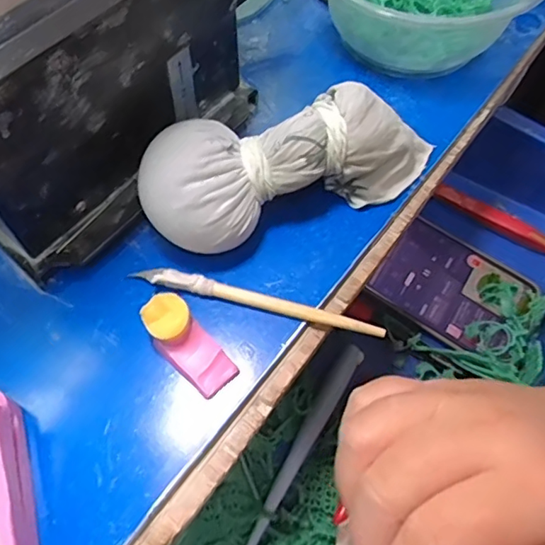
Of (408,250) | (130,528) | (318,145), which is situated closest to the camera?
(130,528)

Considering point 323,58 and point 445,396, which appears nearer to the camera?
point 445,396

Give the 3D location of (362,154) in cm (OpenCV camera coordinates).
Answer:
(4.3, -5.7, 25.8)

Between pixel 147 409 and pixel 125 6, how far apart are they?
16.5 cm

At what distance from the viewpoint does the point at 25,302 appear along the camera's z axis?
0.26 metres

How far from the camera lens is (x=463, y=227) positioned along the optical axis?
1.471 ft

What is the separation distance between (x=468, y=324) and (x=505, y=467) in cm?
23.8

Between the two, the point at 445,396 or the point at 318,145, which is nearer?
the point at 445,396

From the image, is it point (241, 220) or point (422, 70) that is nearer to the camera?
point (241, 220)

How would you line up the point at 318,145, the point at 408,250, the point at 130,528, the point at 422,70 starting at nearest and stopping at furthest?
the point at 130,528 → the point at 318,145 → the point at 422,70 → the point at 408,250

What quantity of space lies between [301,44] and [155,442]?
0.25 metres

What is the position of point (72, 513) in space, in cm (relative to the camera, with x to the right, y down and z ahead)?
(-7.8, 9.2, 22.2)

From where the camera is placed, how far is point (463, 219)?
1.463ft

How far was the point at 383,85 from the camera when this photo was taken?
0.32 metres

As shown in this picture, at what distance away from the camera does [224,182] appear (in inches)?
9.44

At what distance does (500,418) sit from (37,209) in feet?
0.64

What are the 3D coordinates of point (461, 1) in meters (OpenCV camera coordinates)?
(0.115, -0.164, 0.318)

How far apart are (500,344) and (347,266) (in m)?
0.18

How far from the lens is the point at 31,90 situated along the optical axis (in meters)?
0.18

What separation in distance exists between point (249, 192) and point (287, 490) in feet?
0.65

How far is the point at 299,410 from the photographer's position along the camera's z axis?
0.36m

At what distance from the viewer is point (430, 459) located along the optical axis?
185 mm

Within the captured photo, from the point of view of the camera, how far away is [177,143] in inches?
9.32
